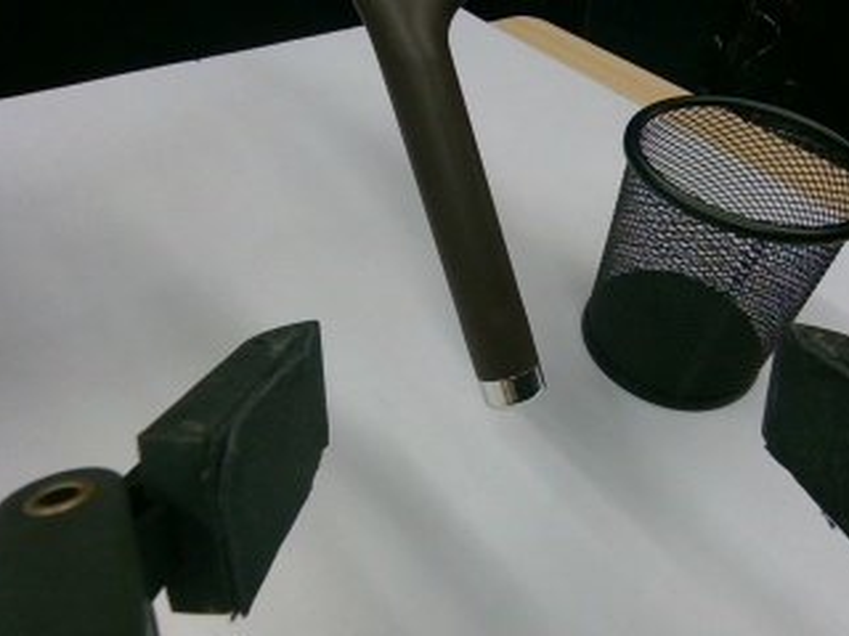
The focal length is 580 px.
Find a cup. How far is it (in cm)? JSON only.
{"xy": [752, 192], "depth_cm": 23.7}
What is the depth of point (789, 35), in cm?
169.5
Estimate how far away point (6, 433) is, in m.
0.211
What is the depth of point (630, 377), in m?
0.245
